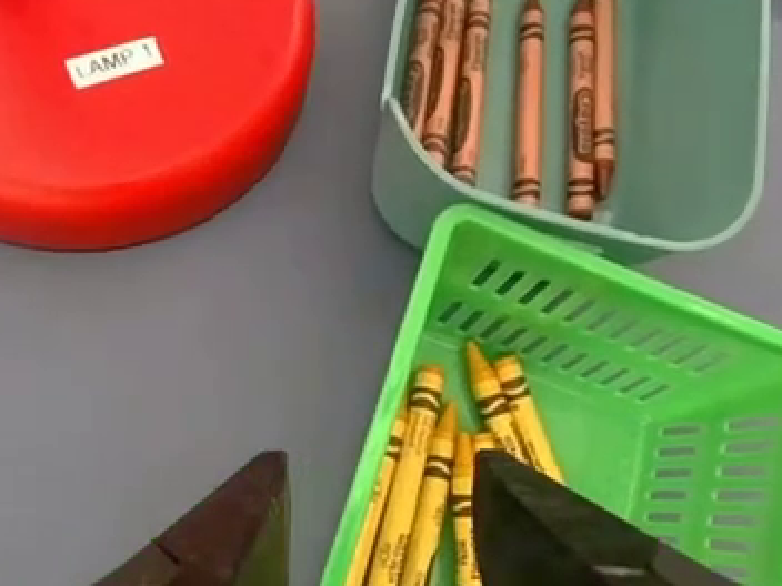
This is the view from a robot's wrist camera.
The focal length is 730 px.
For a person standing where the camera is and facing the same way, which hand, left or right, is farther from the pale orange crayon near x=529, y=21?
left
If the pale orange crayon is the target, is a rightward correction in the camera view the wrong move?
no
